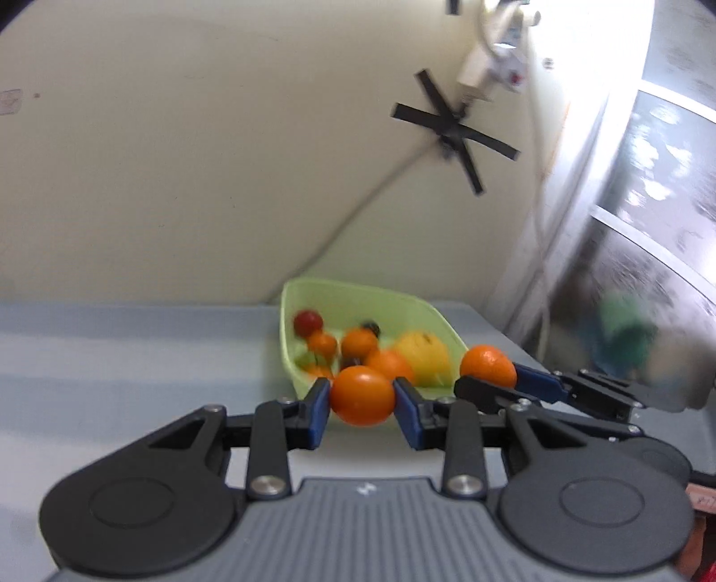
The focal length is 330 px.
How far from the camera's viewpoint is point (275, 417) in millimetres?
94

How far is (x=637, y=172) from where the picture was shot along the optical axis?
37.9 cm

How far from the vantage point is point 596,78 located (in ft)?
1.208

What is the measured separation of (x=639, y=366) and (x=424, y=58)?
54.6cm

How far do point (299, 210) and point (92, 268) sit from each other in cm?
23.0

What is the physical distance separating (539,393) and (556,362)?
17.61 inches

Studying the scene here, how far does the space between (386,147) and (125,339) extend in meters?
0.330

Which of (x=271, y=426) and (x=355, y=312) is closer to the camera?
(x=271, y=426)

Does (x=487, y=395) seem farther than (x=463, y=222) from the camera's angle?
No

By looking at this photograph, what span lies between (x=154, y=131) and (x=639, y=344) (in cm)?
69.1

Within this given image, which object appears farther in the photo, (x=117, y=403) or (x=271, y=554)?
(x=117, y=403)

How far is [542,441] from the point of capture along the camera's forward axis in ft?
0.264

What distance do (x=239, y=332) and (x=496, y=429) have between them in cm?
27.8

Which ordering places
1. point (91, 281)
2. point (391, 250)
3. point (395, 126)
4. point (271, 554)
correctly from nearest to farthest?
1. point (271, 554)
2. point (91, 281)
3. point (395, 126)
4. point (391, 250)

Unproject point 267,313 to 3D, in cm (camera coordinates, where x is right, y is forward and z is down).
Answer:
(-11.1, 36.4, 0.4)

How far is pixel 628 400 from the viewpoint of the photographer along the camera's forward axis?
152 mm

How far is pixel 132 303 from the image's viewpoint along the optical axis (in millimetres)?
292

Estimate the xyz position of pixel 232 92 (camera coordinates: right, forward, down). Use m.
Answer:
(-0.118, 0.233, -0.192)

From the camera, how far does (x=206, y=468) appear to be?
0.061 m

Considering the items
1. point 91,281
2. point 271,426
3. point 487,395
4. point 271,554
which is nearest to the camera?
point 271,554

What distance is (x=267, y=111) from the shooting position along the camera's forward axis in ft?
0.851

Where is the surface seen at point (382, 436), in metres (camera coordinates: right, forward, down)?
(0.013, 0.249, 0.100)

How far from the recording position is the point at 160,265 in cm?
29.1
